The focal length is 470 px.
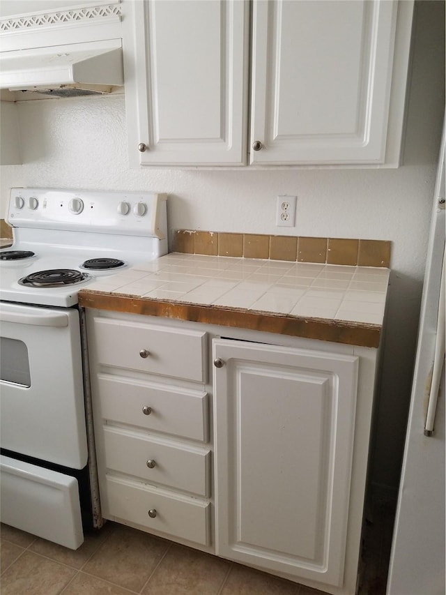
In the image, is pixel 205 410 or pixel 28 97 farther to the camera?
pixel 28 97

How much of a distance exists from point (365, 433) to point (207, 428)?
0.45 m

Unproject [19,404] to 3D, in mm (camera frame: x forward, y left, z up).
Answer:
(1563, 677, -356)

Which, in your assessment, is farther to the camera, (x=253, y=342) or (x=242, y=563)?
(x=242, y=563)

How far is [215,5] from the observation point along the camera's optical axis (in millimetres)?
1365

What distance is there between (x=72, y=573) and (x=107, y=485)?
0.29 metres

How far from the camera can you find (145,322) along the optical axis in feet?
4.46

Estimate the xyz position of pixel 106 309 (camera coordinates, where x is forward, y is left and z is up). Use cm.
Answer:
(138, 34, -3)

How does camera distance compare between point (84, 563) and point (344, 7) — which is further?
point (84, 563)

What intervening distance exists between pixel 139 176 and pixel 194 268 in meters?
0.54

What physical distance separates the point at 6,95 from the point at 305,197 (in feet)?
4.53

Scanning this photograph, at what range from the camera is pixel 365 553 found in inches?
62.6

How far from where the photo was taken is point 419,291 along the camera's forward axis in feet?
5.34

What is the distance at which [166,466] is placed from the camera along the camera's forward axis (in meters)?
1.46

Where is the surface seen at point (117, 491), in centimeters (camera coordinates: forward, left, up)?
(158, 35, -65)

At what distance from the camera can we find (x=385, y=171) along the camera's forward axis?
5.20 feet

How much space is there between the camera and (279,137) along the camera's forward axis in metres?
1.40

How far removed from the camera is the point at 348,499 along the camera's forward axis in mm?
1259

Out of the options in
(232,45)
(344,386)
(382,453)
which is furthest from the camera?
(382,453)

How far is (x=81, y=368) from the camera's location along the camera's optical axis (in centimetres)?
146

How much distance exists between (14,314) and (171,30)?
3.23ft

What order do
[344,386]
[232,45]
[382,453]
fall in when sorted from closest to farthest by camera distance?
[344,386] < [232,45] < [382,453]

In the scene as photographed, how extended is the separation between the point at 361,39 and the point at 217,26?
419 mm
